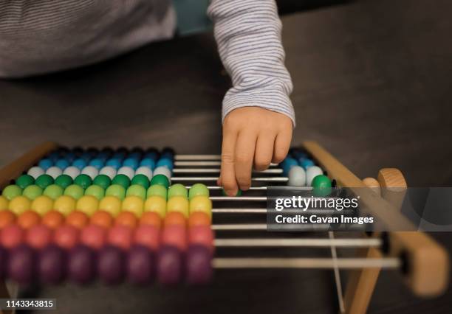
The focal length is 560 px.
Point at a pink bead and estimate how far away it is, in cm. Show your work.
Pixel: (148, 236)
Edge pixels: (136, 228), (159, 245)
Size in the image = √((159 − 136)² + (245 − 228)²) = 29 px
Real size ≈ 1.5 cm
Depth = focal length × real size ÷ size in the image = 560 × 1.5 ÷ 29 = 29.0 cm
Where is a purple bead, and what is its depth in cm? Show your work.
Pixel: (81, 264)
Edge pixels: (80, 245), (81, 284)
Size in the image = √((81 − 80)² + (284 − 245)²) = 39 px
Real size ≈ 2.1 cm
Depth = focal length × real size ÷ size in the image = 560 × 2.1 ÷ 39 = 30.2 cm
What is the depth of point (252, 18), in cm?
36.9
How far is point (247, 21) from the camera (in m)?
0.37
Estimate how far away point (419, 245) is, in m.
0.28
